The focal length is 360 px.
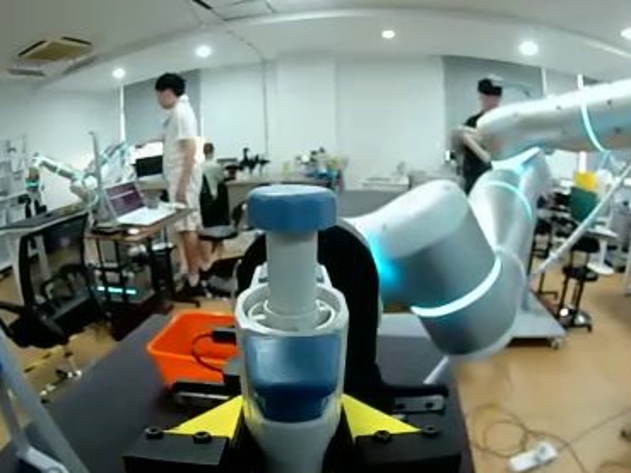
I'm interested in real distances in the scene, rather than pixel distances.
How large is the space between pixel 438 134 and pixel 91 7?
459.7 centimetres

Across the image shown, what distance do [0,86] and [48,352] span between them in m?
3.890

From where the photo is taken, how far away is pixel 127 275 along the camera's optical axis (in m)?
2.406

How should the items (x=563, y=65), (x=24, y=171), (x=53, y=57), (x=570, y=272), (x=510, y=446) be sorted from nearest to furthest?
1. (x=510, y=446)
2. (x=570, y=272)
3. (x=53, y=57)
4. (x=24, y=171)
5. (x=563, y=65)

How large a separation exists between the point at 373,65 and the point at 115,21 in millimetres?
3480

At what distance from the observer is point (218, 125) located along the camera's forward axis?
5.369 meters

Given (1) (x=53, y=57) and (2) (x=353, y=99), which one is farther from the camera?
(2) (x=353, y=99)

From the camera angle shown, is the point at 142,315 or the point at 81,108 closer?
the point at 142,315

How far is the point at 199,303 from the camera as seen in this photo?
8.791 ft

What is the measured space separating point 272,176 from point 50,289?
130.58 inches

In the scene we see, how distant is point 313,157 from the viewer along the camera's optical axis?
4.032 m

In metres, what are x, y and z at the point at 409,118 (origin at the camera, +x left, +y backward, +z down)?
(-1.365, -4.935, -1.707)

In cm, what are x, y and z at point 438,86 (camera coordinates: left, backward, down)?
(-180.8, -476.8, -220.3)

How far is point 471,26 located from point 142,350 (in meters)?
4.205

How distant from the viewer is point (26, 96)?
3.610 meters

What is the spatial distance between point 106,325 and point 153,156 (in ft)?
13.435

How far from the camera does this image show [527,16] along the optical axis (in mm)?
2755

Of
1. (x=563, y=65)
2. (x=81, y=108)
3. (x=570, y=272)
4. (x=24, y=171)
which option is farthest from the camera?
(x=81, y=108)

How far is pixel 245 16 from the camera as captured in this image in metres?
3.315

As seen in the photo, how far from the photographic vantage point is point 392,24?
3509mm

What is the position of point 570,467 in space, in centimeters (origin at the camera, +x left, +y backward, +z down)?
(-108.3, -98.9, 91.1)

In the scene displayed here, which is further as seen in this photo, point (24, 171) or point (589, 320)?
point (24, 171)

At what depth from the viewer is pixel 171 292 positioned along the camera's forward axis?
2.688 metres
